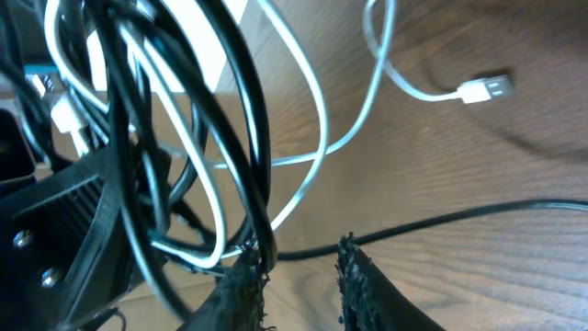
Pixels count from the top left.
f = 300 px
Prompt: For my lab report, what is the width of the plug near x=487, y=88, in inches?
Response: About 0.5in.

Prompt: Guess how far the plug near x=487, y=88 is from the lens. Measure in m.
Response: Roughly 0.183m from the viewpoint.

